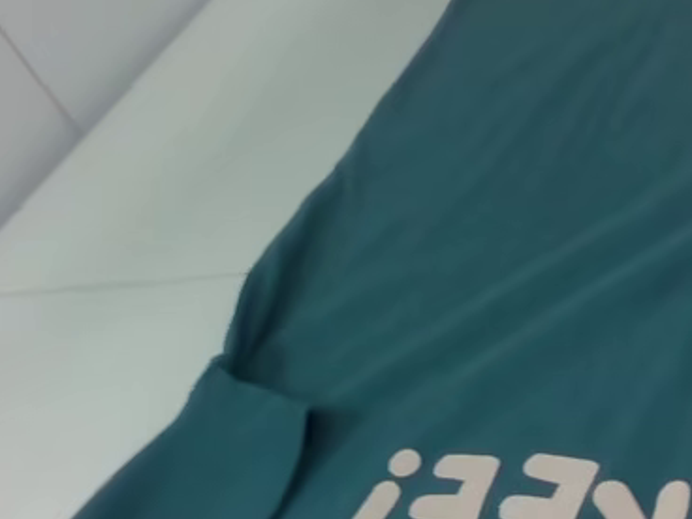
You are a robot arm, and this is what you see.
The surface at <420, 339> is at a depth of 52.7 cm.
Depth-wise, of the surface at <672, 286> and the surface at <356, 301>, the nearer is the surface at <672, 286>.
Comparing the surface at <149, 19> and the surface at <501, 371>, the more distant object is the surface at <149, 19>.
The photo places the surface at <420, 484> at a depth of 45.2 cm.
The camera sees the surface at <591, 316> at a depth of 47.6 cm.
